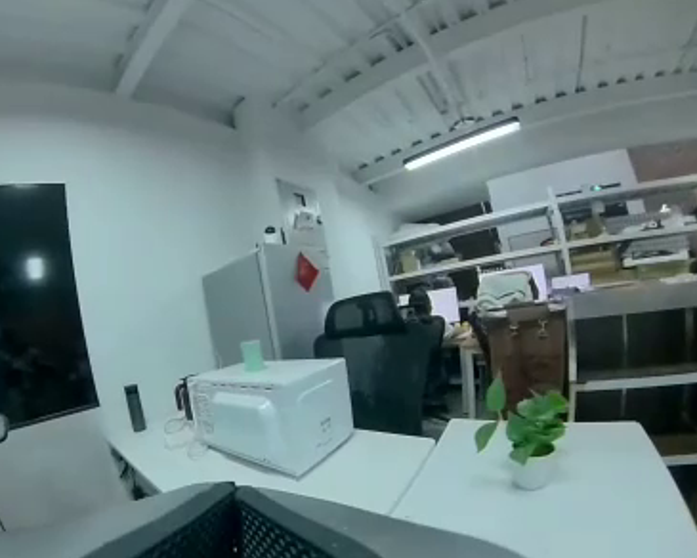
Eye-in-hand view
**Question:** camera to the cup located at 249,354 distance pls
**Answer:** 0.796 metres.

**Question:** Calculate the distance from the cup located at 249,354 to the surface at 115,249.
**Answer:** 1.003 metres.

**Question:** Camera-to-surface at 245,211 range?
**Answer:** 2.015 metres.

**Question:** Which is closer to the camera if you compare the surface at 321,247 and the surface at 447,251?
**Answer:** The surface at 321,247.

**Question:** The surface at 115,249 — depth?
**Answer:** 1.140 metres.

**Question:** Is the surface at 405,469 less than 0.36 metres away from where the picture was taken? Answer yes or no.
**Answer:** No.

